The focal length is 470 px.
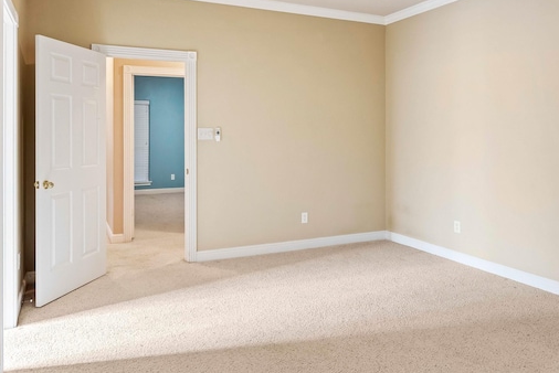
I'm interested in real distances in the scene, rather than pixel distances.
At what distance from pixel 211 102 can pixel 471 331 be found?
2.96 meters

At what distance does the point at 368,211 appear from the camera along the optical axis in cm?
552

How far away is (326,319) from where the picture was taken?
319cm

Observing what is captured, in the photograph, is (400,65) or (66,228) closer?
(66,228)

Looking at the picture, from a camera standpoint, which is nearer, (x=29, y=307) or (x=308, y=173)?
(x=29, y=307)

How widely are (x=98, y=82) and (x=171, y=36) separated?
0.85m

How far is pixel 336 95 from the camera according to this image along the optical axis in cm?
523

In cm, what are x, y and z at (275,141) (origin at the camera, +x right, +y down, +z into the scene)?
(-4, -46, 491)

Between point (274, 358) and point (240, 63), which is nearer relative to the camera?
point (274, 358)

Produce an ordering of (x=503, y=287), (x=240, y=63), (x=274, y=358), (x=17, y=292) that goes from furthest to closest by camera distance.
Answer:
(x=240, y=63) > (x=503, y=287) > (x=17, y=292) > (x=274, y=358)

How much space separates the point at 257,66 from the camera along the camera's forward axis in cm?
477

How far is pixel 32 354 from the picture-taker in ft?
8.56

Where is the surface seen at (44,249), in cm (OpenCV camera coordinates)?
(-170, 46, 338)

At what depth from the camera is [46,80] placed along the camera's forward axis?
335 cm

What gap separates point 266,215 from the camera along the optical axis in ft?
16.1

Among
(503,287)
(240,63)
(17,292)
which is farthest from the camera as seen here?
(240,63)

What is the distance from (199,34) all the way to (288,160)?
5.09ft

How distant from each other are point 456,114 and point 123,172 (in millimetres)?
3633

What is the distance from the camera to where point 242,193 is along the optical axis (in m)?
4.78

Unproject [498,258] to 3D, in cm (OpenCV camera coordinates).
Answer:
(194, 64, 430)

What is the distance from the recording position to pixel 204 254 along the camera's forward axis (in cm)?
462

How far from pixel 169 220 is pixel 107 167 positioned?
1.72 metres

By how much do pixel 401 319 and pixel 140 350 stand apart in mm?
1688
